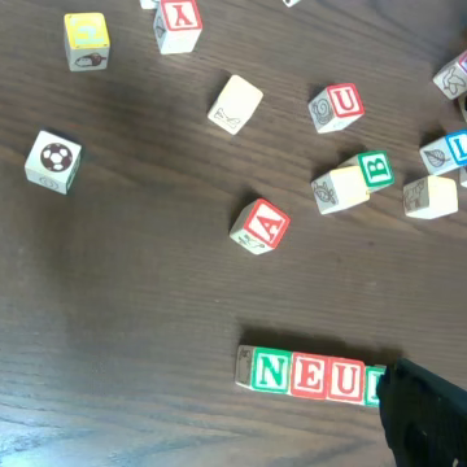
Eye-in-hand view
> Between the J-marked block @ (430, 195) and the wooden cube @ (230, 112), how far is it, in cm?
My estimate is 18.8cm.
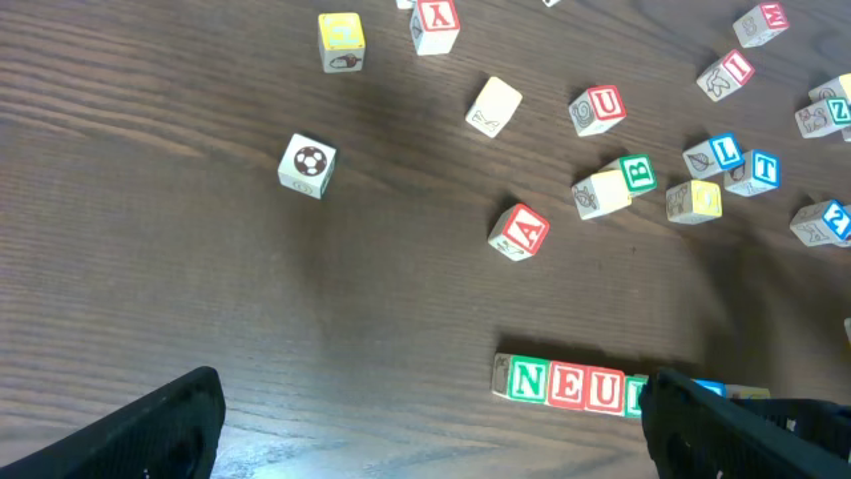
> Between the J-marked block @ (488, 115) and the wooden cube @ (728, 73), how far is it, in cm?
My estimate is 25.3cm.
